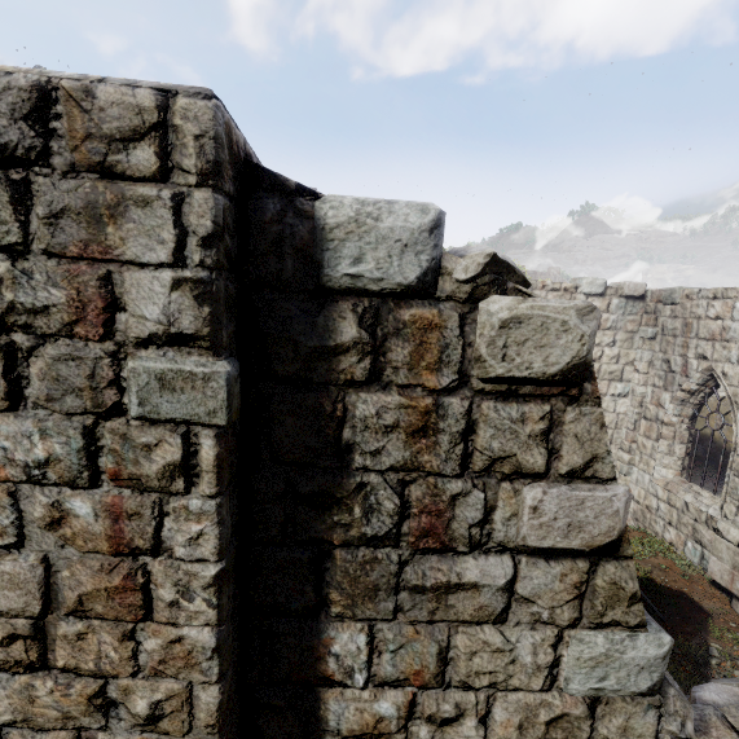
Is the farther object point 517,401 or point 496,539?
point 496,539

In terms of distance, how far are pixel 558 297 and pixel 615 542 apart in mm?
10436

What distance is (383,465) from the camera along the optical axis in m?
2.30

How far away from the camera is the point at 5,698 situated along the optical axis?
79.1 inches

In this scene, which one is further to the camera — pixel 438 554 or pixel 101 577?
pixel 438 554

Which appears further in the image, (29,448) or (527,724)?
(527,724)

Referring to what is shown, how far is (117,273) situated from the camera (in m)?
1.67

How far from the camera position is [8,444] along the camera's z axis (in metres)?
1.78

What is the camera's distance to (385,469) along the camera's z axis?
7.56ft

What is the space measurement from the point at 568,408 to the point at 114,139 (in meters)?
2.45

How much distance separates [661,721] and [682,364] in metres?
10.3

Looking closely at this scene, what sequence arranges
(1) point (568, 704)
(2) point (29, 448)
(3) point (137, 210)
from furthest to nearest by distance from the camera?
1. (1) point (568, 704)
2. (2) point (29, 448)
3. (3) point (137, 210)

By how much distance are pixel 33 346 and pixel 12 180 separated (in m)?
0.65

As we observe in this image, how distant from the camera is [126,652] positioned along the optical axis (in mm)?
1992

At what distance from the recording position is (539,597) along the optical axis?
250 centimetres

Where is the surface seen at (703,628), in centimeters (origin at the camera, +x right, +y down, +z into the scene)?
(623, 483, 786)

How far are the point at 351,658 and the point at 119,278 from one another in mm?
2462

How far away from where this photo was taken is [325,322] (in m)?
2.14

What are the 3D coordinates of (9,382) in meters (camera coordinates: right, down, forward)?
(-1.52, 0.05, 1.73)

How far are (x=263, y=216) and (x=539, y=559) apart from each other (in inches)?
96.2

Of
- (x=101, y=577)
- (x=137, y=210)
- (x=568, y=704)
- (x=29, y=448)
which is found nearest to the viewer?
(x=137, y=210)

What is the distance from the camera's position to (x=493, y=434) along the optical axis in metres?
2.30

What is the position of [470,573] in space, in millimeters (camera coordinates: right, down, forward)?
(593, 1202, 2451)
